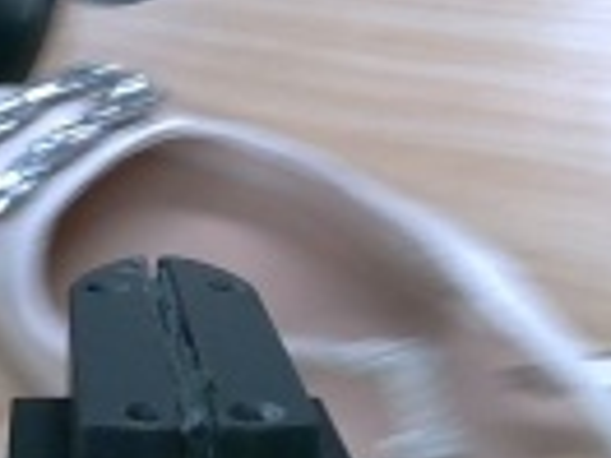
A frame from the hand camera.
For this image, determine the depth of the surface at <455, 423>.
Answer: approximately 23 cm
Estimate the distance from the camera to the surface at <196, 386>.
Answer: approximately 9 cm
How far off is the surface at <145, 39> from whoever took this picture?
Answer: approximately 31 cm
Depth comparison between the surface at <418, 335> and the surface at <99, 34>: which is farther?
Answer: the surface at <99, 34>
